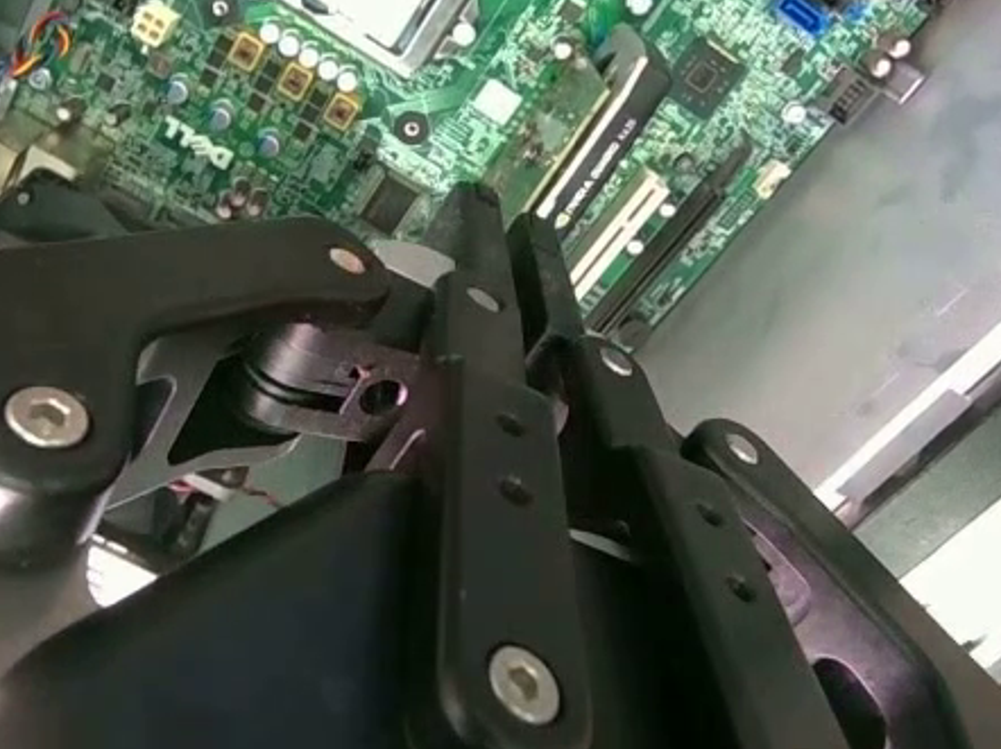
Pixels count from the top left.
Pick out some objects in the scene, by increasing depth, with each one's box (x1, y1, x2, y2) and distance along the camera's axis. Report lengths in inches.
gray round object: [489, 645, 559, 726]; 2.5 in
gray round object: [5, 387, 91, 450]; 2.8 in

